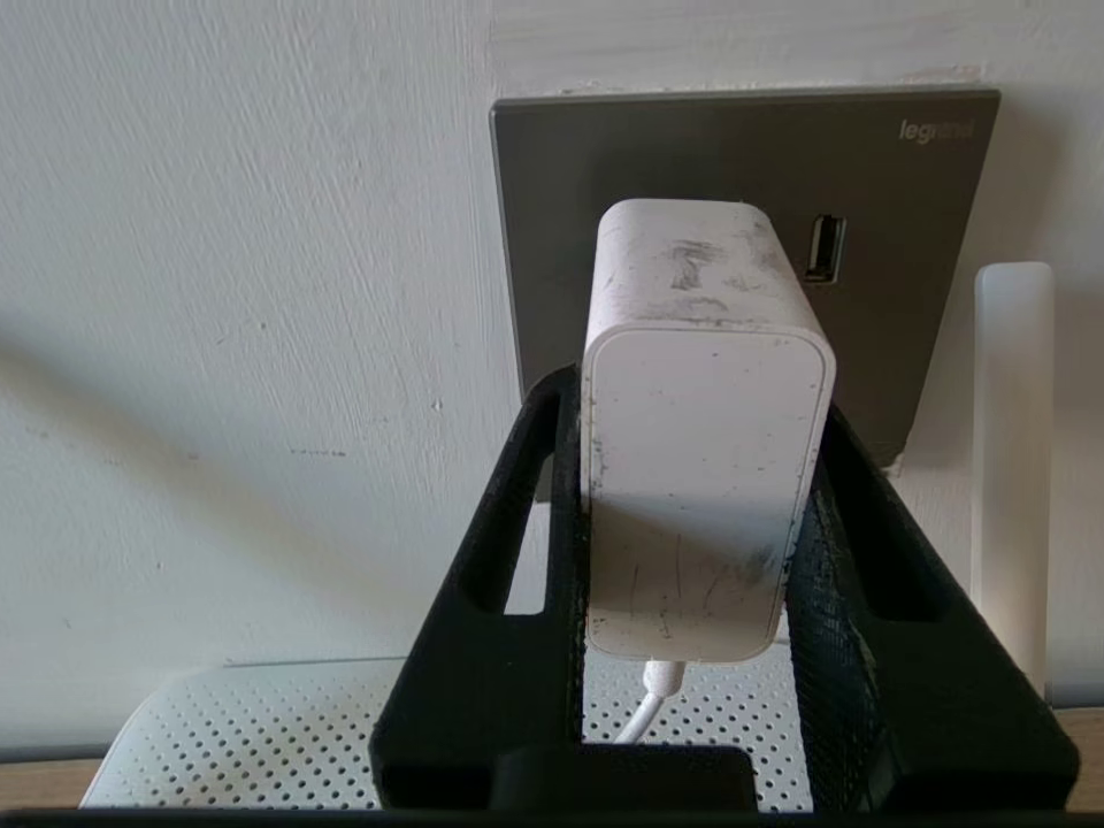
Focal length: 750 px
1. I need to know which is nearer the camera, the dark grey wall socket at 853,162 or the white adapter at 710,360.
The white adapter
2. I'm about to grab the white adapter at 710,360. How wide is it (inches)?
1.2 inches
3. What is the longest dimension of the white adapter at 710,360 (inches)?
2.9 inches
